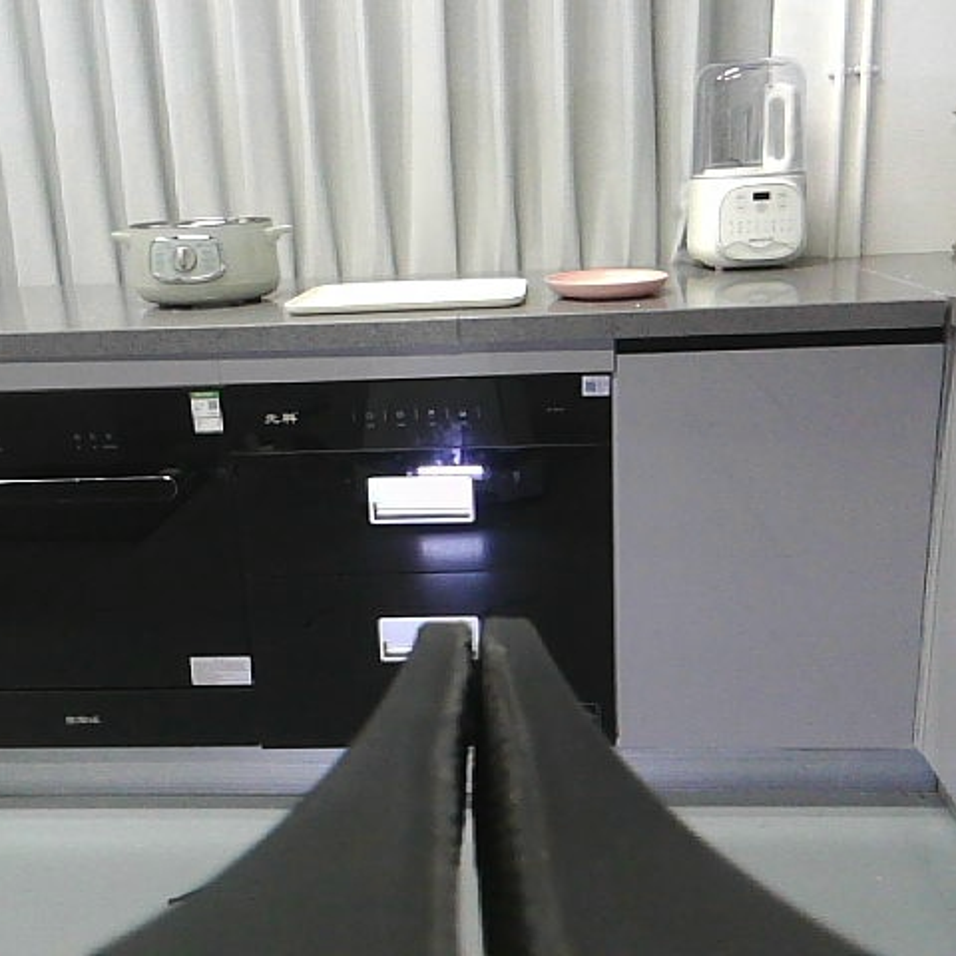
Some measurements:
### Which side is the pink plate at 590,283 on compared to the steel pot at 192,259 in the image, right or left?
Right.

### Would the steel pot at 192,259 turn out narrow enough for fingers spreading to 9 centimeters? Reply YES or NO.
NO.

